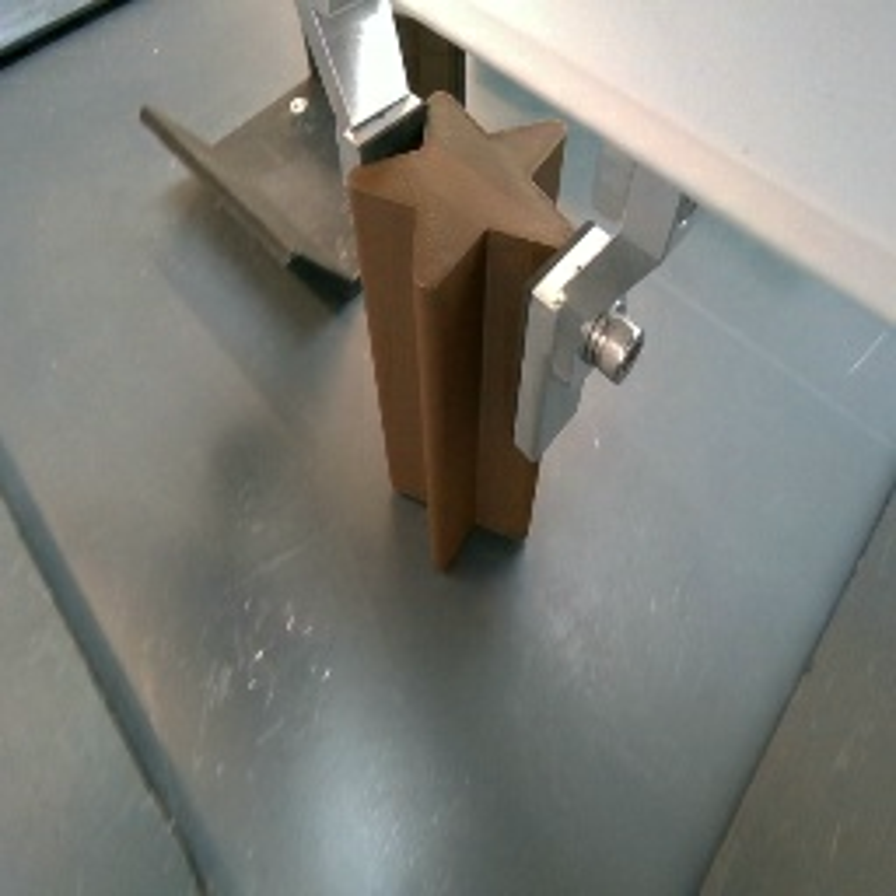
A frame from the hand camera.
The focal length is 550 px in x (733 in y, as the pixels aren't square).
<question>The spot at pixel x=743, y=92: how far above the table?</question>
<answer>14.4 centimeters</answer>
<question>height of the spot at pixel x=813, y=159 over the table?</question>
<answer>14.2 centimeters</answer>
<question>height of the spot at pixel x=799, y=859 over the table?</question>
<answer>2.1 centimeters</answer>
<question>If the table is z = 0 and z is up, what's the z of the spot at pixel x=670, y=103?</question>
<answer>14.0 centimeters</answer>
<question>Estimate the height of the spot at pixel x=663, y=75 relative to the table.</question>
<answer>14.2 centimeters</answer>
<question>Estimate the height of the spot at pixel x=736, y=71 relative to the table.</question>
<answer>14.5 centimeters</answer>
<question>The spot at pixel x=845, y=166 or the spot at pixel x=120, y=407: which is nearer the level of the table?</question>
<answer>the spot at pixel x=120, y=407</answer>
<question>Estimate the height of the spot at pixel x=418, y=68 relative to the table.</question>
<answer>4.5 centimeters</answer>
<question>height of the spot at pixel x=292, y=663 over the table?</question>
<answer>0.0 centimeters</answer>
